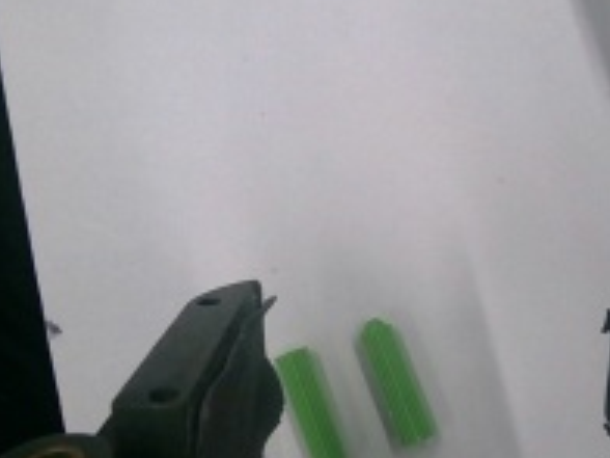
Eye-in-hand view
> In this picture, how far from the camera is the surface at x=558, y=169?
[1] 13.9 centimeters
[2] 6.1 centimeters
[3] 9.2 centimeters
1
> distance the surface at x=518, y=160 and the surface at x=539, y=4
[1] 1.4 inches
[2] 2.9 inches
1
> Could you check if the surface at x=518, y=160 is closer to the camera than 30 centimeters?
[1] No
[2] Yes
2
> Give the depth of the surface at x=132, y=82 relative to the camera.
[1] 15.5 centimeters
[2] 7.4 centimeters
1
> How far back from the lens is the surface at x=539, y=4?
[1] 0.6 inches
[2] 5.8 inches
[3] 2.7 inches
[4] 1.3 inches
2
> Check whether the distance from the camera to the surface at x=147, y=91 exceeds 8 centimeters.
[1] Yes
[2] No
1
